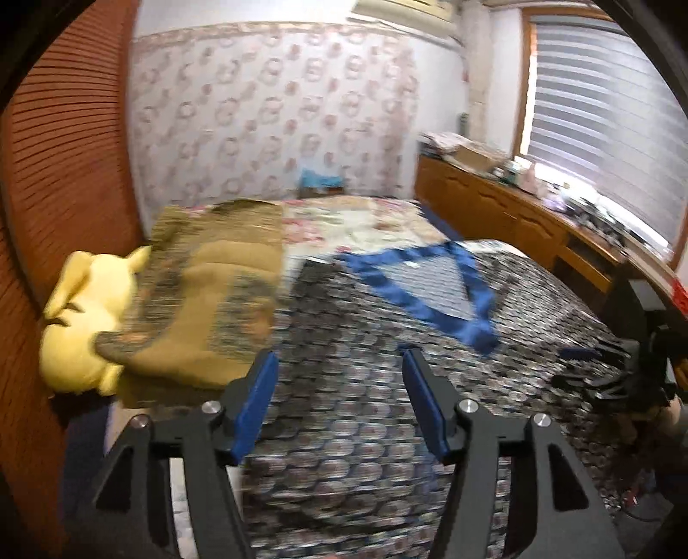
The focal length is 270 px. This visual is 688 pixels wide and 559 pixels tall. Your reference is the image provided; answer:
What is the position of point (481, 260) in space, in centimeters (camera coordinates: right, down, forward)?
(24.5, -4.2, 41.3)

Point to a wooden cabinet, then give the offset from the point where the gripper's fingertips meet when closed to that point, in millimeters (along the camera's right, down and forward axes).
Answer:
[516, 215], offset (1023, -439, 1125)

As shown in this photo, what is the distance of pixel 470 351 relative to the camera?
0.254 metres

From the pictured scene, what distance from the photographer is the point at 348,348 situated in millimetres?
248

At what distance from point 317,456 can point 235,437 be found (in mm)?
125

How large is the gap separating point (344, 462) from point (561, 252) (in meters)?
1.433

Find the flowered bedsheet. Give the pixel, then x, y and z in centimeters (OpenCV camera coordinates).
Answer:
[366,224], at (11.2, -27.7, 117.8)

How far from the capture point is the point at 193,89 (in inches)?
48.95

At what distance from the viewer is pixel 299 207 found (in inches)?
50.67

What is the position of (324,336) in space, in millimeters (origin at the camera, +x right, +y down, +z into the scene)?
(-17, 50, 254)

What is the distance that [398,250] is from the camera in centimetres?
42.6

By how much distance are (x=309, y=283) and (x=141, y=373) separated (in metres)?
0.212

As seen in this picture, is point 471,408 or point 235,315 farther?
point 235,315

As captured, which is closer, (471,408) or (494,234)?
(471,408)

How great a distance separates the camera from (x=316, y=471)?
149 mm

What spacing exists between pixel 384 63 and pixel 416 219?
1406 mm

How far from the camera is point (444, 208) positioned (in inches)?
75.19

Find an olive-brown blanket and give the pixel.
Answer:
(207,301)

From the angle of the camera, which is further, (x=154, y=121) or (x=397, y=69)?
(x=397, y=69)

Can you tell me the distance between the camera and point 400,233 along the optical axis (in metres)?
1.130

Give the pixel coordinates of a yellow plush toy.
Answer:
[82,327]
